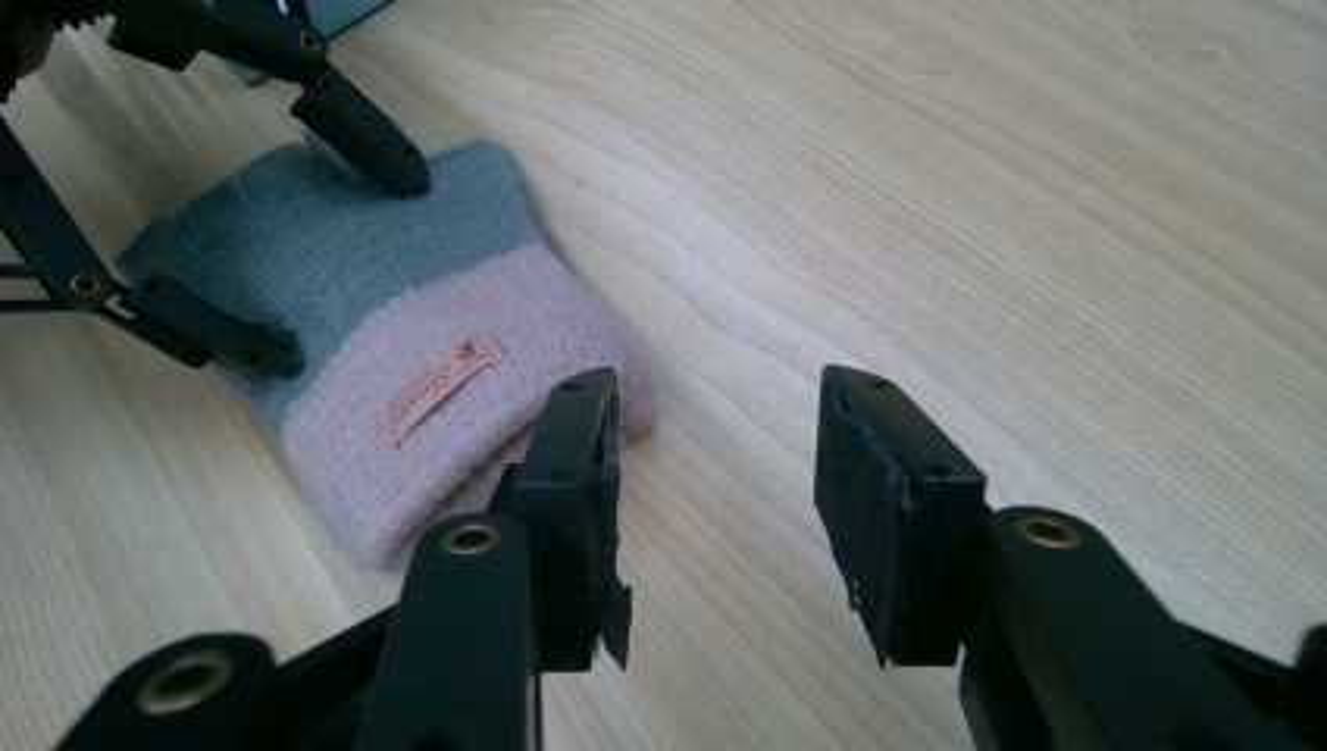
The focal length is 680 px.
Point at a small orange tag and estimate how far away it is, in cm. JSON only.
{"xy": [477, 352], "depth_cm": 18.0}
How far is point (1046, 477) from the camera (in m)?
0.172
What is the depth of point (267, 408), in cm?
18.9
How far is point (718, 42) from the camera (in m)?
0.251
